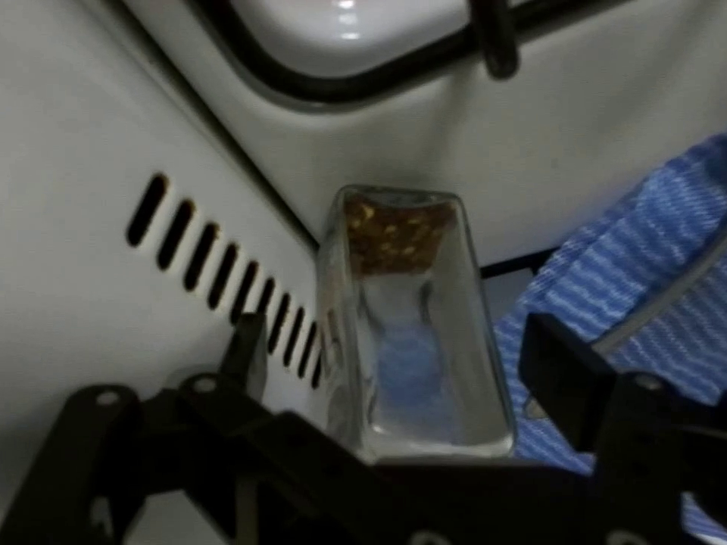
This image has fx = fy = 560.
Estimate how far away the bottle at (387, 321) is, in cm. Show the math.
Actual span: about 5.0 cm
Edges: (318, 323), (489, 320)
Apparent span = sqrt((489 - 318)^2 + (323 - 320)^2) = 171 px
Distance = focal length * actual span / apparent span = 560 * 5.0 / 171 = 16.4 cm
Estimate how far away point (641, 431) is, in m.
0.094
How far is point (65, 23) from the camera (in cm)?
11.4
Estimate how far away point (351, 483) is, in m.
0.081
